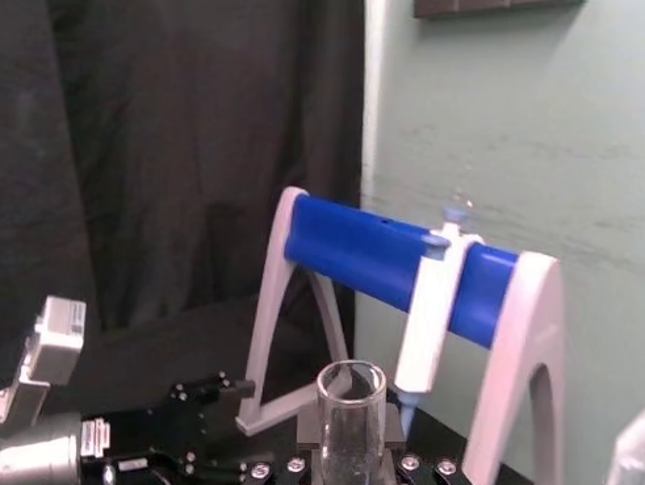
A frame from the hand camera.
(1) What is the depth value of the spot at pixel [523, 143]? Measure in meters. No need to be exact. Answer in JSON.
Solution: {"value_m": 0.78}
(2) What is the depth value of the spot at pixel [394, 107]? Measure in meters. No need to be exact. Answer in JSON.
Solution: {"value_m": 0.96}
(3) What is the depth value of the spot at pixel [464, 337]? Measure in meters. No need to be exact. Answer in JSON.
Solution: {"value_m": 0.39}
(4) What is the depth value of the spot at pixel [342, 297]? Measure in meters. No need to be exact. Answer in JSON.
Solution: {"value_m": 1.13}
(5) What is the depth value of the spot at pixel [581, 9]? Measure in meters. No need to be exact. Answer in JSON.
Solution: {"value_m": 0.68}
